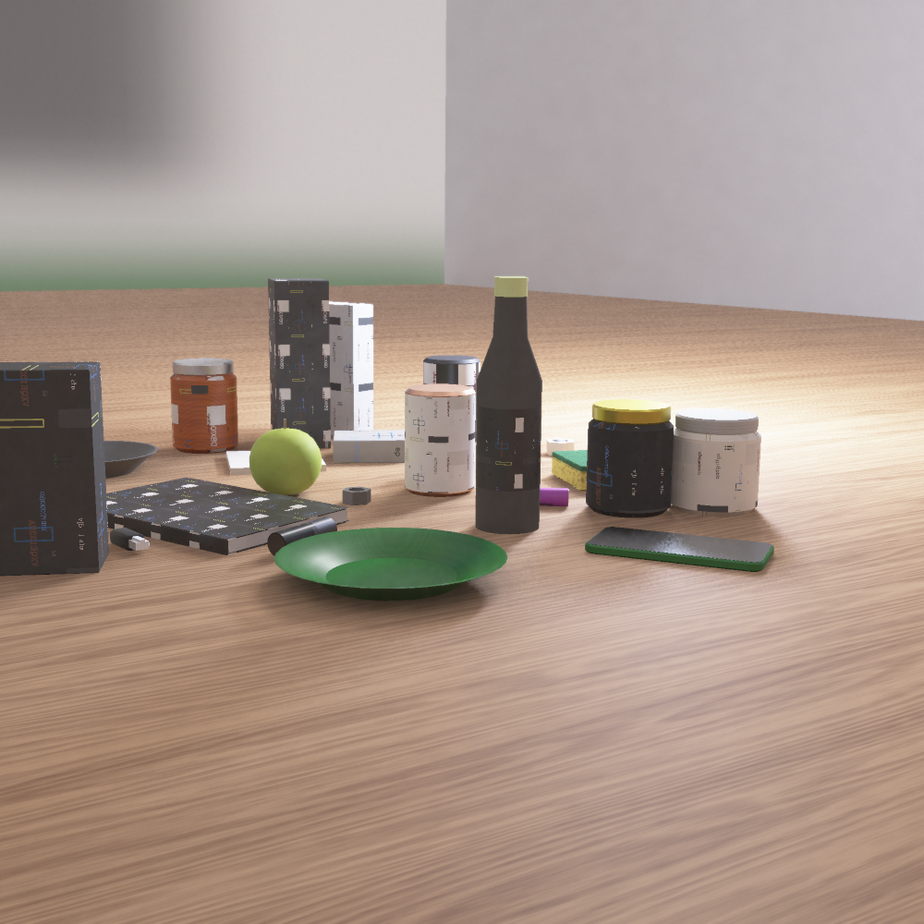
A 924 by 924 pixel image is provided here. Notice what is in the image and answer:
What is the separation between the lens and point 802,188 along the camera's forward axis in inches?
171.21

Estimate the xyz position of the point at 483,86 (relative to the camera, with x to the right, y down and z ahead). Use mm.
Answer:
(108, -1870, 6010)

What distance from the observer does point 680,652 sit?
0.793m

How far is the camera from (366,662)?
769 mm

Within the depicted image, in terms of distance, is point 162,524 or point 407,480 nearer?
point 162,524

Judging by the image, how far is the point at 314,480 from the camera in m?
1.249

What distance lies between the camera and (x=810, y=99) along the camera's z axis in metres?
4.280

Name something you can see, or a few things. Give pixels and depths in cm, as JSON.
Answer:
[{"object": "plate", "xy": [391, 562], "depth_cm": 98.9}, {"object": "box", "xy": [369, 446], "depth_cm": 143.1}]

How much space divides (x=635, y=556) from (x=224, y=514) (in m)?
0.377

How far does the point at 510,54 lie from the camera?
19.005ft

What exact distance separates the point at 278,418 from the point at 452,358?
239mm

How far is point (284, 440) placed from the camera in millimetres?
1226

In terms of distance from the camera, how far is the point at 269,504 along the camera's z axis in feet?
3.770

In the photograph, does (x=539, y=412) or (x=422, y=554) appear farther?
(x=539, y=412)

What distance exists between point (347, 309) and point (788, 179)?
323.6cm

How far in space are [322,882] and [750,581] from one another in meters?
0.540

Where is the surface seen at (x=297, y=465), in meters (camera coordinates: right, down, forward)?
(-0.166, 0.003, 1.223)

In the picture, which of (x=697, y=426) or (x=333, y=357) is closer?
(x=697, y=426)
